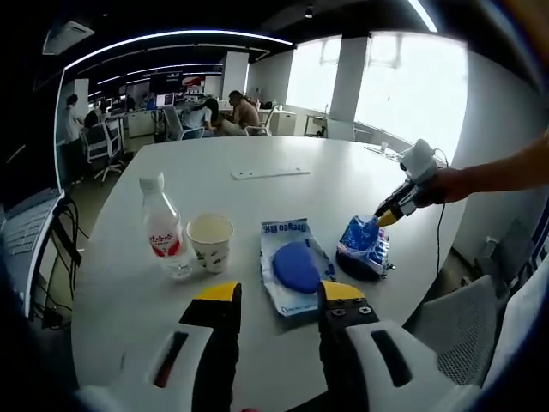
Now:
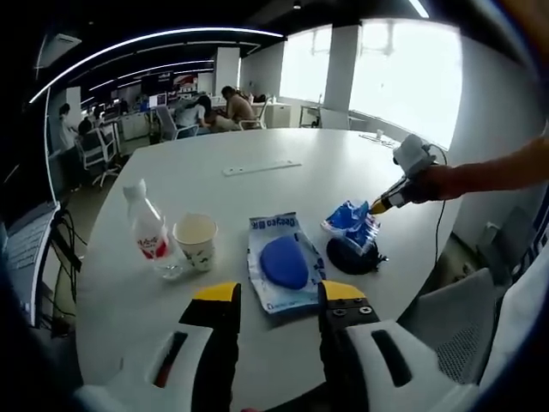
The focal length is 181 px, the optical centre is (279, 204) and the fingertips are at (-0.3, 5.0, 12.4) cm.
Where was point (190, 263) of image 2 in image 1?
[202, 263]
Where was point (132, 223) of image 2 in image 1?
[144, 218]
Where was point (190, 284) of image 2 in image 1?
[199, 285]
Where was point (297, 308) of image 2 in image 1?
[311, 312]
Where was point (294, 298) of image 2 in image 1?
[308, 302]
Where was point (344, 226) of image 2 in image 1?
[353, 234]
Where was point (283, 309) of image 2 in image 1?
[298, 312]
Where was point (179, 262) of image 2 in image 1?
[190, 261]
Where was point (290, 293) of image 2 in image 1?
[303, 298]
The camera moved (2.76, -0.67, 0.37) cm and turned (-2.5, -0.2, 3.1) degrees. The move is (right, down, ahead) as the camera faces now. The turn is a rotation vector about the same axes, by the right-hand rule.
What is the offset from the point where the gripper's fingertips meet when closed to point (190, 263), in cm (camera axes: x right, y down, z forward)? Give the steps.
Match in image 1: (202, 263)
Lens distortion: too large to triangulate
Depth by eye ~ 26.3 cm
Right of the camera ~ -14.7 cm
Down from the camera ~ 9.7 cm
Offset = (right, down, depth) - fingertips = (-14.7, 9.7, 26.3) - (-0.3, 5.0, 12.4) = (-14.4, 4.7, 13.9) cm
Between the fingers? no
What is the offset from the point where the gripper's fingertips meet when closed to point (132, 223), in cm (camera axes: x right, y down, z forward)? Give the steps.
Match in image 1: (144, 218)
Lens distortion: too large to triangulate
Depth by eye ~ 17.6 cm
Right of the camera ~ -19.0 cm
Down from the camera ~ 2.5 cm
Offset = (right, down, depth) - fingertips = (-19.0, 2.5, 17.6) - (-0.3, 5.0, 12.4) = (-18.7, -2.5, 5.2) cm
Between the fingers? no
